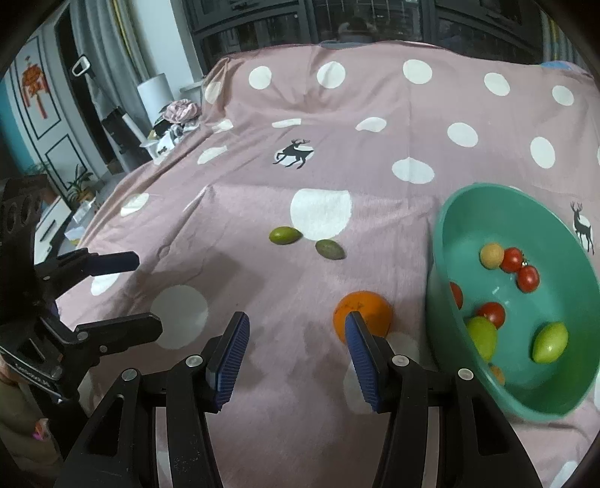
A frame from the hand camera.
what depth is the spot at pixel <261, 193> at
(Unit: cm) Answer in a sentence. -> The range from the camera to the spot at pixel <261, 193> is 27.4 cm.
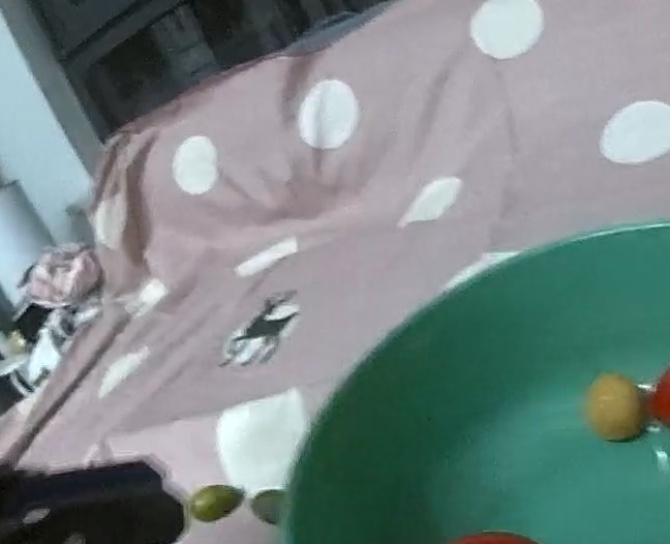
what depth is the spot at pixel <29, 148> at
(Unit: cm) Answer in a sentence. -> The range from the camera to the spot at pixel <29, 148> is 150.1 cm.
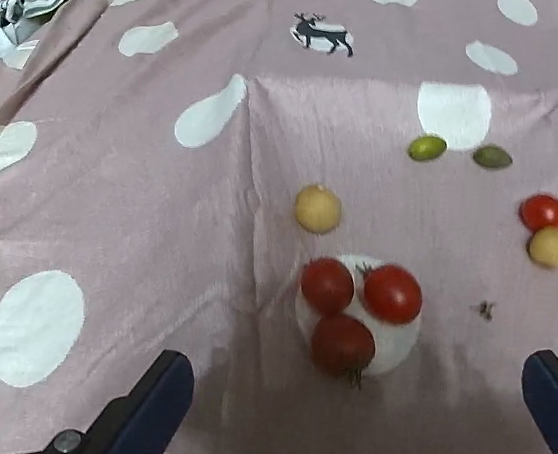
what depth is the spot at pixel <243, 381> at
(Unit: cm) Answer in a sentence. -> The range from the camera to the spot at pixel <243, 381> is 15.6 cm.
